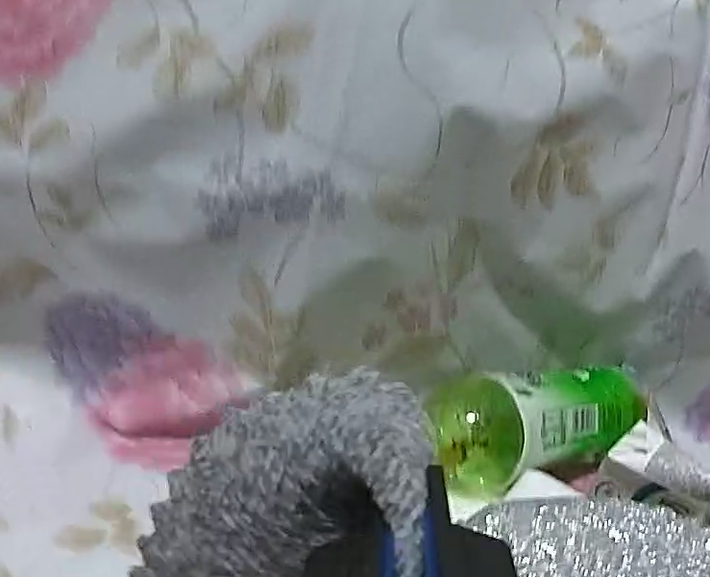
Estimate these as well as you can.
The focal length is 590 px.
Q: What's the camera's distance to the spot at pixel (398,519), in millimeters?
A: Estimated at 104 mm.
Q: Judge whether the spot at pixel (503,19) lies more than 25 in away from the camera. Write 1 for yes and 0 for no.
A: 0
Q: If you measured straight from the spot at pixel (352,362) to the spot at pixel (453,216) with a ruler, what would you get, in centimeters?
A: Somewhere around 10.8 cm.
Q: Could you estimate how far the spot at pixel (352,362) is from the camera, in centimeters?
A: Somewhere near 35.8 cm.
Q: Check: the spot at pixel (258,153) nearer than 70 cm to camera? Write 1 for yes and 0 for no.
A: 1
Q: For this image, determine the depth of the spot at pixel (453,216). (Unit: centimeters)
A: I'd estimate 31.9 cm.
